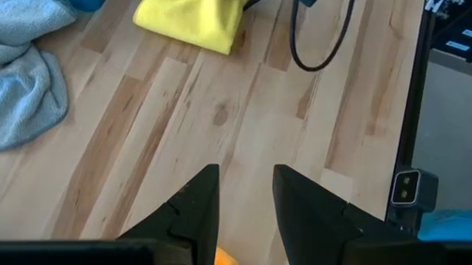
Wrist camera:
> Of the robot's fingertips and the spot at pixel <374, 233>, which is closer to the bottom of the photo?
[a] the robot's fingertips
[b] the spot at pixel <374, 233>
b
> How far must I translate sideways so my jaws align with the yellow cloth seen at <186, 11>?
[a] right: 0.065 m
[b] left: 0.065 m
b
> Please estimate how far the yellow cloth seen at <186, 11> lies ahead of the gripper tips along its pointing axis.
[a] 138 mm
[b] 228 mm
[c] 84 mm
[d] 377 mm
d
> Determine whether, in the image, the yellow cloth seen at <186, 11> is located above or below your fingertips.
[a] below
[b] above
b
